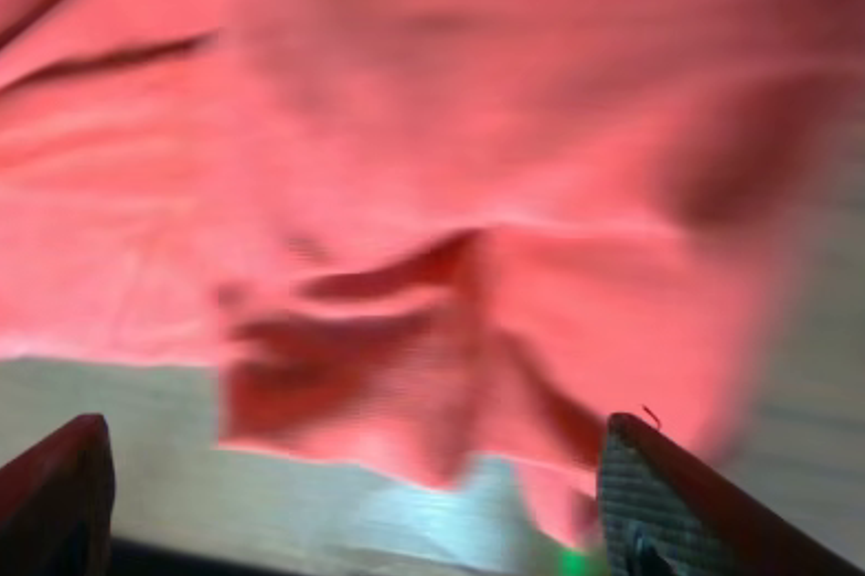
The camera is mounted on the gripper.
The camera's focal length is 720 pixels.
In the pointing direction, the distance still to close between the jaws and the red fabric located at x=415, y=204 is 9.1 cm.
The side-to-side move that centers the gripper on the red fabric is 1.5 cm to the right.
